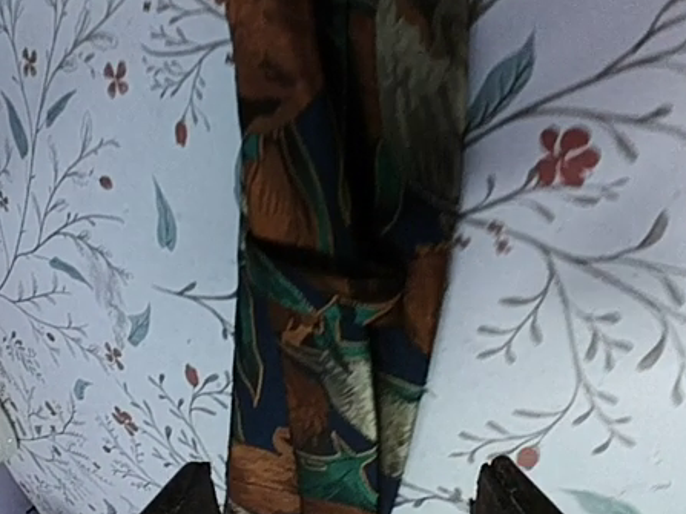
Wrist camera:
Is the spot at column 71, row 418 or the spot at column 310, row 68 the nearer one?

The spot at column 310, row 68

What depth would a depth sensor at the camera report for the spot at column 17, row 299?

Approx. 269 millimeters

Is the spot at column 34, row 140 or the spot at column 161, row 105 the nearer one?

The spot at column 161, row 105

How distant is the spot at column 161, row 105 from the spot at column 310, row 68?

Approx. 71 millimeters

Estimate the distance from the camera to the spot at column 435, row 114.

Approx. 114 millimeters

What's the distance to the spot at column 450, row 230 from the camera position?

Approx. 125 millimeters

